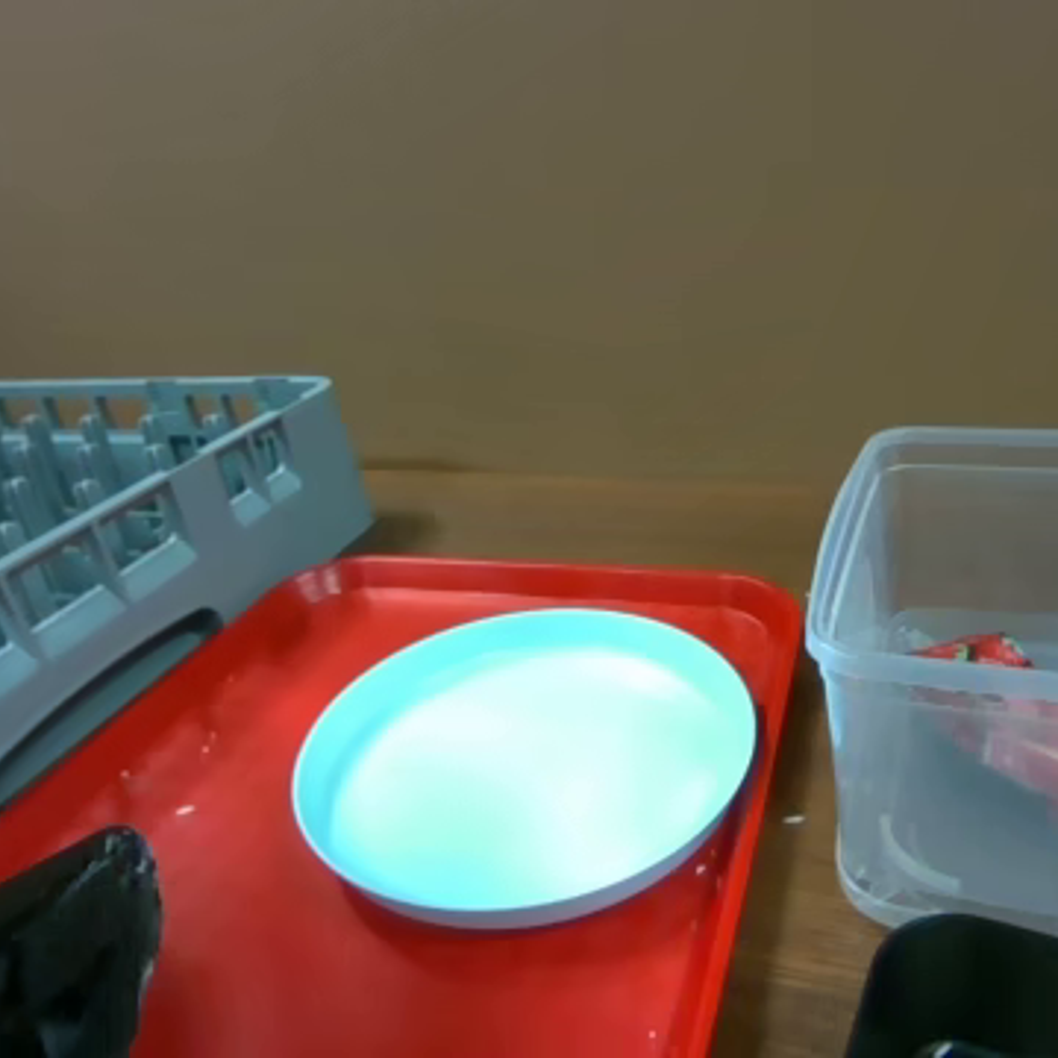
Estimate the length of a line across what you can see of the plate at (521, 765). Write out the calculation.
Physical span ≈ 17.9 cm
Edges: (294, 808), (752, 732)
Span in pixels = sqrt((752 - 294)^2 + (808 - 732)^2) = 464 px
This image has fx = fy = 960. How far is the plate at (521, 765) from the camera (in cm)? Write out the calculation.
Depth = focal length * physical span / span in pixels = 960 * 17.9 / 464 = 37.0 cm
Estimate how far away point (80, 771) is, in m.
0.408
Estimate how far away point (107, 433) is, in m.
0.643
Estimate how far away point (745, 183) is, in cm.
55.6
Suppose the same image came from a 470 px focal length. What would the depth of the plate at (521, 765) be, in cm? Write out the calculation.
Depth = focal length * physical span / span in pixels = 470 * 17.9 / 464 = 18.1 cm
